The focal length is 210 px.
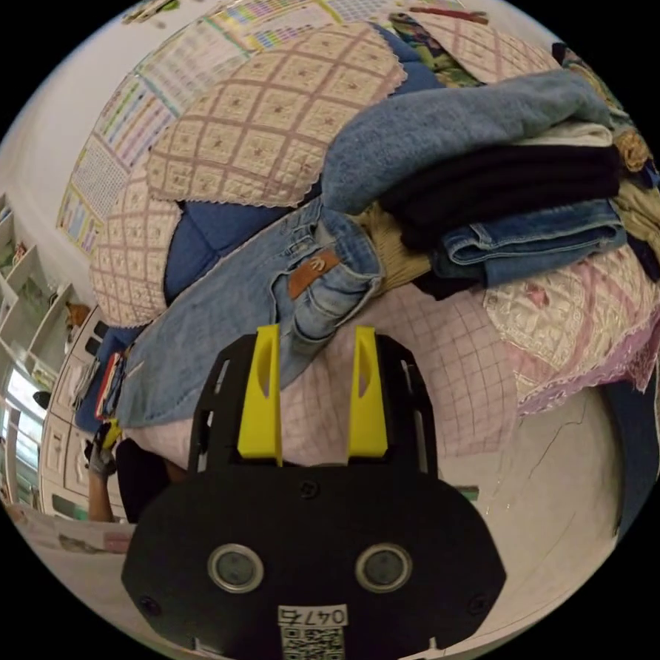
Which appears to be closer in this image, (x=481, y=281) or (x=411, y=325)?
(x=481, y=281)

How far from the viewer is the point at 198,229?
714 mm

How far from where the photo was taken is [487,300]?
20.6cm

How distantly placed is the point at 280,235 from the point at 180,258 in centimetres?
53.6

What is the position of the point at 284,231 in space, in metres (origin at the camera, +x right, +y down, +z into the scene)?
(-0.128, -0.280, 0.551)

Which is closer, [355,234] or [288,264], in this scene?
[355,234]

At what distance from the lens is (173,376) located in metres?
0.45

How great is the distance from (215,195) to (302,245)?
0.46m

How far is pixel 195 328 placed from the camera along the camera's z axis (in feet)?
1.74

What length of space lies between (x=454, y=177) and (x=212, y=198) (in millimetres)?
756

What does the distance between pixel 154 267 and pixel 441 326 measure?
1090 millimetres

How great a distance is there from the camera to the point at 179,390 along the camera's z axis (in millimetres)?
404

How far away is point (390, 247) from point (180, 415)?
51.0 centimetres

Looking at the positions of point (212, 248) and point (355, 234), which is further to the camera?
point (212, 248)

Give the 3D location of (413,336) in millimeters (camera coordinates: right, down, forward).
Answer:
(96, 7, 232)

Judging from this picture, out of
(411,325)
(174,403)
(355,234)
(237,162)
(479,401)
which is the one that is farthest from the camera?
(237,162)

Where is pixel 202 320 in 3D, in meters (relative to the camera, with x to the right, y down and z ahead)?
(-0.365, -0.029, 0.531)

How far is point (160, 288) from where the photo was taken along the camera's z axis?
0.77m

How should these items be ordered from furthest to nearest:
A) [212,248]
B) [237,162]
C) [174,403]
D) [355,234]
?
[212,248], [237,162], [174,403], [355,234]

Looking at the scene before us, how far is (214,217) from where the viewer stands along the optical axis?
0.63 m

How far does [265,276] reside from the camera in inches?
17.66

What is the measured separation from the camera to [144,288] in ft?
2.53

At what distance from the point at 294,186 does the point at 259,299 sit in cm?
41.1
